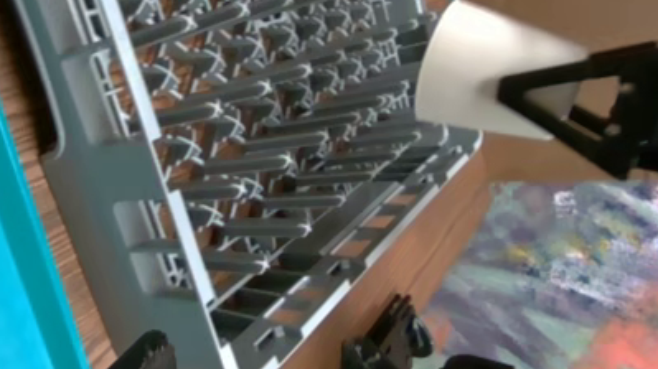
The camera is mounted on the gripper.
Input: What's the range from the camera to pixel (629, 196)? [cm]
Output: Looks like 90.2 centimeters.
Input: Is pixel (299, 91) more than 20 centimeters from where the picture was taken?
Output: yes
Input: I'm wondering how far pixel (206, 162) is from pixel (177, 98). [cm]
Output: I'd say 5.5 centimeters.
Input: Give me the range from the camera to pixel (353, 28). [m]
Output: It's roughly 0.597 meters from the lens.
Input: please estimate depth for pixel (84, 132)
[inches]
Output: Maybe 11.1 inches.
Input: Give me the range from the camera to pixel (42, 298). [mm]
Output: Estimated at 300 millimeters.
